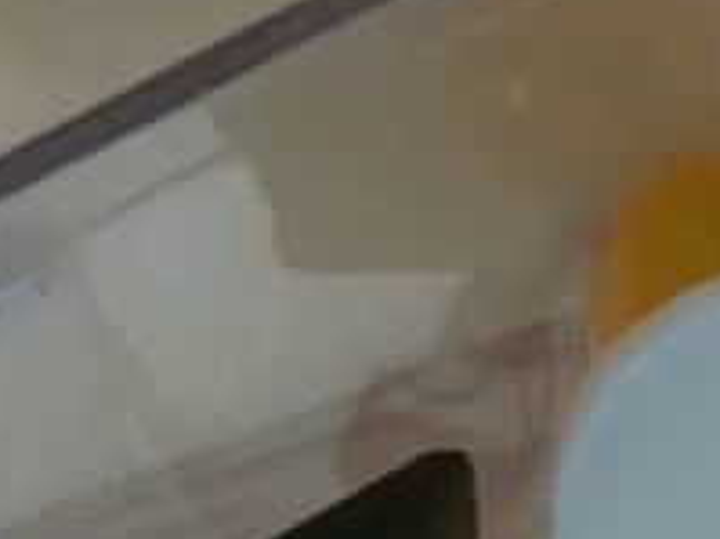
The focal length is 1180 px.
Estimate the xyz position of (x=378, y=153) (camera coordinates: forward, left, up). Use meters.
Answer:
(0.164, -0.003, 0.016)

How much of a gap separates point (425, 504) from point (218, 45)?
0.286 ft

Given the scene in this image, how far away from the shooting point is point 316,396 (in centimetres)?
17.6

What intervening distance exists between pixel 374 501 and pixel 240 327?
0.269ft

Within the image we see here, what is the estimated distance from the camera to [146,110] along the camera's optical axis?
168 millimetres

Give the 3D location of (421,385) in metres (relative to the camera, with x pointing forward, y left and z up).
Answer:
(0.173, -0.009, -0.017)

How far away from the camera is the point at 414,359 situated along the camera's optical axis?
0.564 ft

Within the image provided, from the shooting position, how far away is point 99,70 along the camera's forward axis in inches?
6.59

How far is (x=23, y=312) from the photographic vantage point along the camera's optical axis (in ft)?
0.590

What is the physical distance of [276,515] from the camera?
0.602ft

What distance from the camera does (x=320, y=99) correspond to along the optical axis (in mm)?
163

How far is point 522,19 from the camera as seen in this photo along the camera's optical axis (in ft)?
0.507

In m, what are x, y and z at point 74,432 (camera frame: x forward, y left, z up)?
(0.185, 0.039, -0.024)

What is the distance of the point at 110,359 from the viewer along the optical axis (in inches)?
7.08
